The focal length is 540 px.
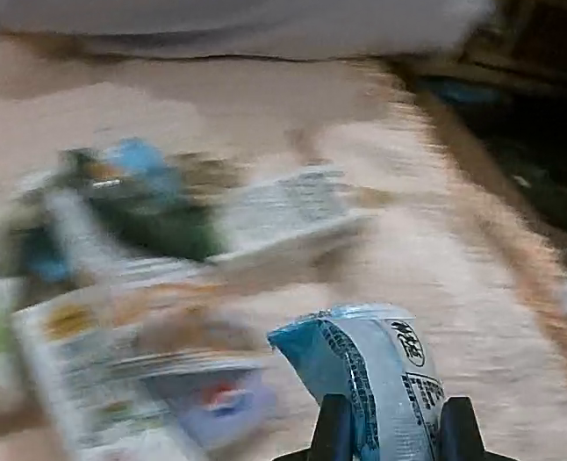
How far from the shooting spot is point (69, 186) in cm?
27.6

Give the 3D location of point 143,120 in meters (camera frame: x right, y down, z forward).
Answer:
(-0.112, -0.086, 0.411)

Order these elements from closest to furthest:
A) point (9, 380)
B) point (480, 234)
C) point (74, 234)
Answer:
point (9, 380) → point (74, 234) → point (480, 234)

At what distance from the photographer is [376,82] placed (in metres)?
0.462

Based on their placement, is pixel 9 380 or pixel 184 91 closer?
pixel 9 380

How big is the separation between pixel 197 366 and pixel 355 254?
0.480ft

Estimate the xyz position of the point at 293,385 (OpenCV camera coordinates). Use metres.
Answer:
(0.004, 0.079, 0.270)

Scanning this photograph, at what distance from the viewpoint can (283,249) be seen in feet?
1.047

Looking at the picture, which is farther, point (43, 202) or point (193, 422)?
point (43, 202)

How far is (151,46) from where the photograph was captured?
42.9cm

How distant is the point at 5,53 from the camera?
425 mm

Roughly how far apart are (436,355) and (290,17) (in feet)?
0.903

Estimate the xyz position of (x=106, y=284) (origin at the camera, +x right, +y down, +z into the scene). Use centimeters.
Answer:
(-8.5, 2.4, 24.9)

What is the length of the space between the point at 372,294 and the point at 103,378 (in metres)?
0.167

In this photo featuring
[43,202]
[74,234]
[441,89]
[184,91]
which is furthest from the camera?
[441,89]

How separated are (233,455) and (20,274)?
0.162 meters

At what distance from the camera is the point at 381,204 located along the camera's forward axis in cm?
38.0

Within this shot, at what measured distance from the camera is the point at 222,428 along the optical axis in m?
0.232

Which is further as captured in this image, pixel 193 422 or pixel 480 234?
pixel 480 234

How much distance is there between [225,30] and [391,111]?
0.154m

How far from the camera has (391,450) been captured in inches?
4.10

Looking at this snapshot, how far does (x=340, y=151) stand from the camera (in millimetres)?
409

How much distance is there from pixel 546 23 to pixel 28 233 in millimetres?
1258
